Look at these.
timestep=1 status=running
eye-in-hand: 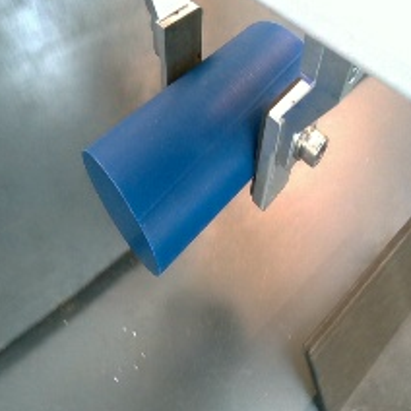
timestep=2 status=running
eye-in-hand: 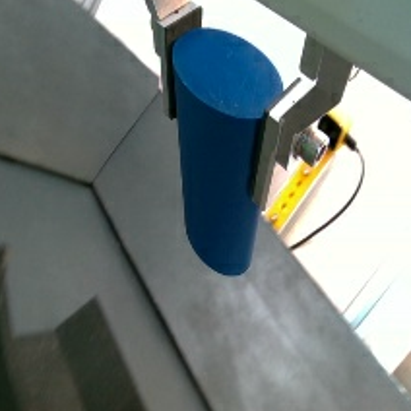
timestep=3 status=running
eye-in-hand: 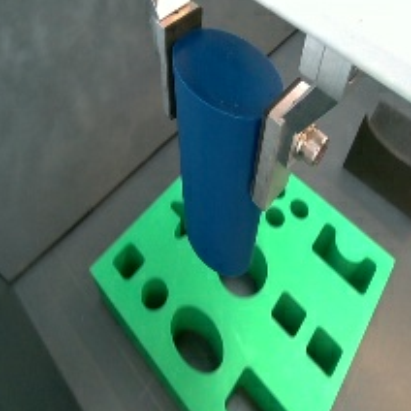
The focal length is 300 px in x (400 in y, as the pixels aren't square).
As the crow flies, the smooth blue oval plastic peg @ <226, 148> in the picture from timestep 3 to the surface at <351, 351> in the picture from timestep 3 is 229 mm.
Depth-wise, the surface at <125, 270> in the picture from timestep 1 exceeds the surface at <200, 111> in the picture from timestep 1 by 99 mm.
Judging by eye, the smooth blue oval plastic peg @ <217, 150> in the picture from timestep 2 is 121 mm from the camera.
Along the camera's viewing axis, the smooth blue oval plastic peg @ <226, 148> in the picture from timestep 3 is 130 mm out.
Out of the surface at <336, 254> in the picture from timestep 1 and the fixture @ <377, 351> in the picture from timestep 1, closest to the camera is the fixture @ <377, 351> in the picture from timestep 1.
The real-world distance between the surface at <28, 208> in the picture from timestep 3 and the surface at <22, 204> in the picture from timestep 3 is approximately 7 mm.
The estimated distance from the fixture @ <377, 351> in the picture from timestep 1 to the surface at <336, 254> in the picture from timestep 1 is 60 mm.
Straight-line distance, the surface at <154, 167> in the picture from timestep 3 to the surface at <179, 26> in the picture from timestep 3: 304 mm.
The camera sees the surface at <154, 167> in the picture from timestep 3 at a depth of 439 mm.
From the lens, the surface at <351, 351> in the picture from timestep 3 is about 280 mm away.
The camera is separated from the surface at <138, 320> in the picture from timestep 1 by 212 mm.
